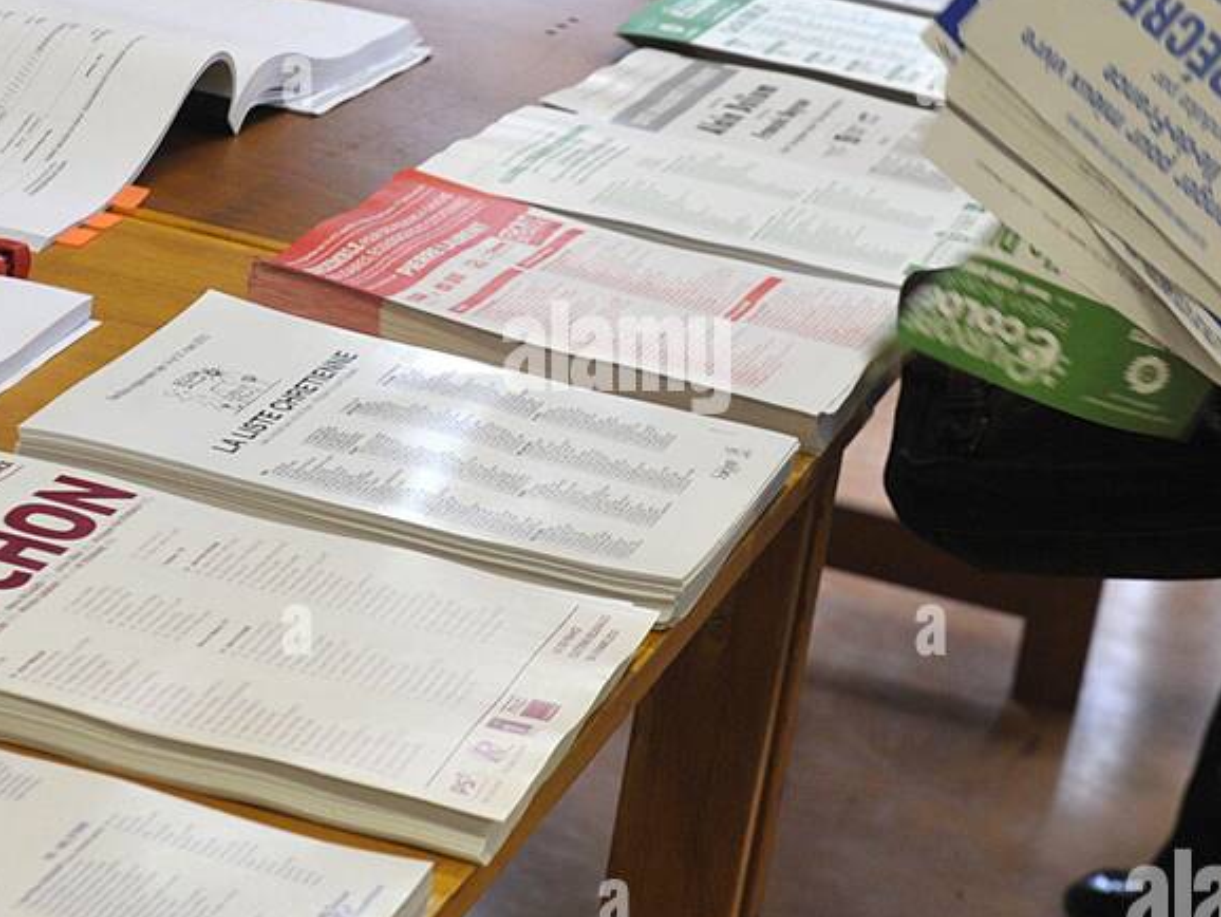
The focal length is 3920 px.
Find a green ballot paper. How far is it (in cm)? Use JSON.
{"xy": [1046, 341], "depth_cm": 142.6}
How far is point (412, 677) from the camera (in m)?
1.213
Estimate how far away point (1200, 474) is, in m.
1.463
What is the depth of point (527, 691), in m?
1.215
